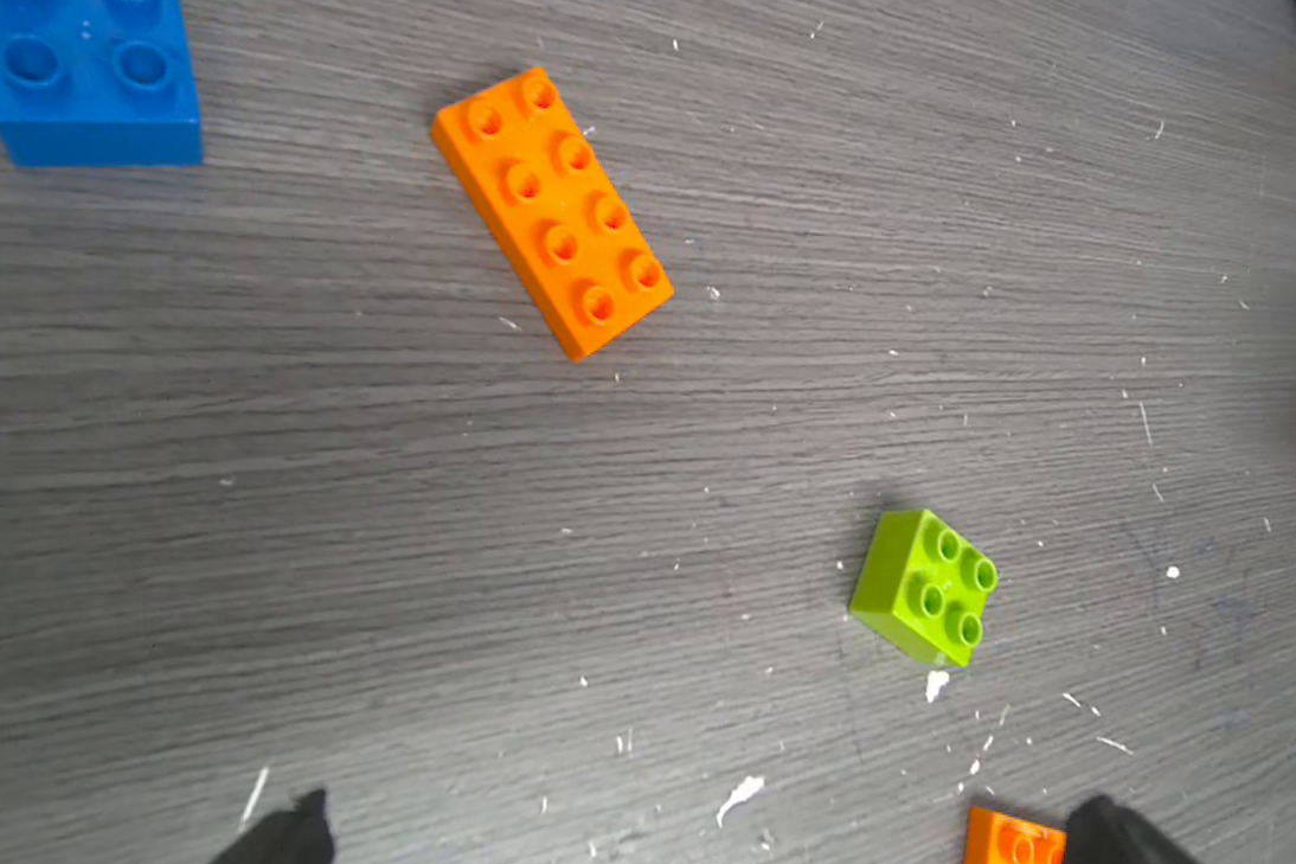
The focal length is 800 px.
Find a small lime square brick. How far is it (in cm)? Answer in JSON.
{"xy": [928, 587], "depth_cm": 21.9}
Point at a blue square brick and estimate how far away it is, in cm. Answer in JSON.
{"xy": [82, 52], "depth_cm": 14.2}
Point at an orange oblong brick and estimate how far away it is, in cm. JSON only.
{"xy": [552, 212], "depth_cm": 19.5}
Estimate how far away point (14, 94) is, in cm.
13.5
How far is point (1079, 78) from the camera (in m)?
0.345
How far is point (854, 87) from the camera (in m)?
0.272
